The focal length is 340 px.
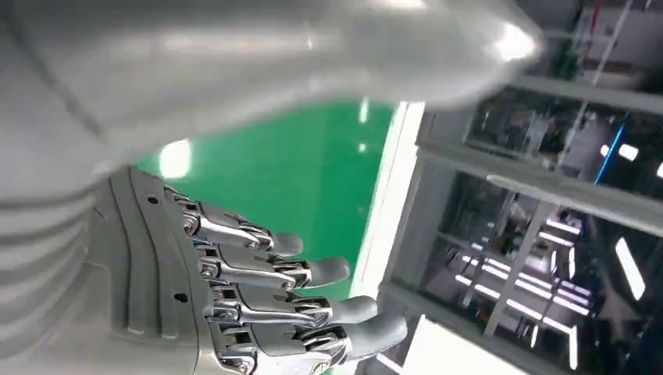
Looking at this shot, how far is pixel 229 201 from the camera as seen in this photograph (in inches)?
18.26

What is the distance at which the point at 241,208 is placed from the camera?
0.49 metres
